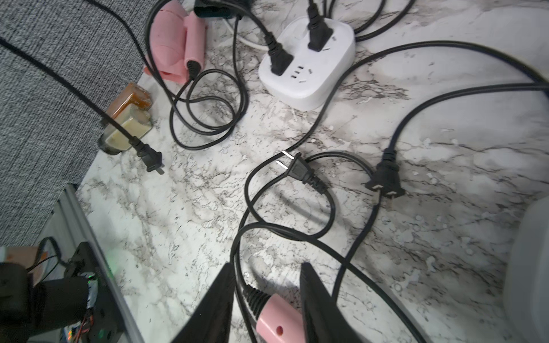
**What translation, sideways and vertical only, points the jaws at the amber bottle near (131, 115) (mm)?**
Left: 258 mm and up: 6 mm.

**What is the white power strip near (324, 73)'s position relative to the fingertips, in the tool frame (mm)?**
Right: 60 mm, up: 78 mm and forward: 168 mm.

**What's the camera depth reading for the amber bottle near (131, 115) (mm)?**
360 mm.

